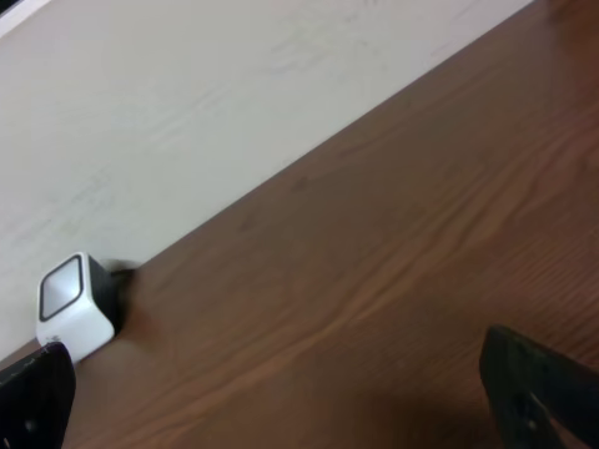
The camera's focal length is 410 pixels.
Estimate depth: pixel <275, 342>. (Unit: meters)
It's 0.341 m away.
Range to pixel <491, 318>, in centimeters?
26.1 cm.
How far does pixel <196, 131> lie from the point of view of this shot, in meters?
0.559 m.
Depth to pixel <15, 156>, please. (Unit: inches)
Maybe 20.2 in.
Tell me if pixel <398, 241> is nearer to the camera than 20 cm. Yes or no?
No.
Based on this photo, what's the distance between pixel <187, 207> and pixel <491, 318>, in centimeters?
Around 45.4 cm, point to point.
